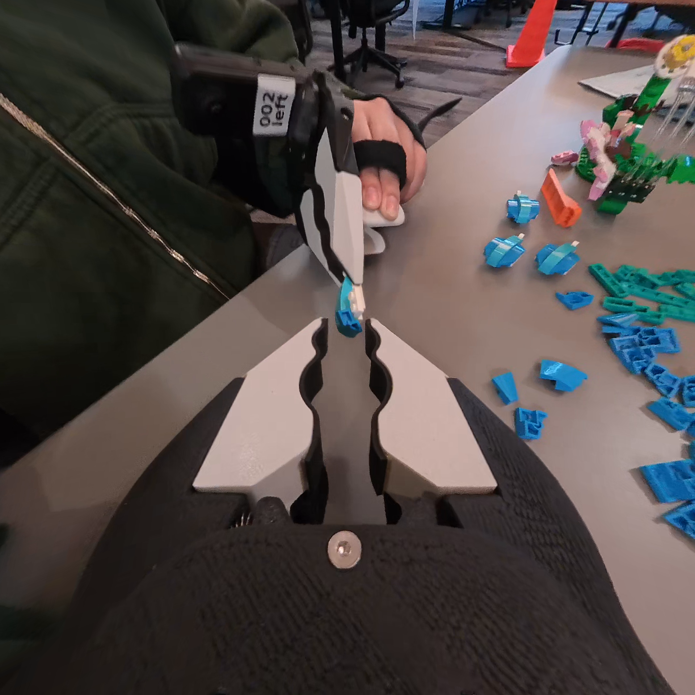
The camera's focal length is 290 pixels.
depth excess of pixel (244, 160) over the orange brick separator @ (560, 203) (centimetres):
7
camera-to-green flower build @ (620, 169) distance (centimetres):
22
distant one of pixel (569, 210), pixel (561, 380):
pixel (569, 210)
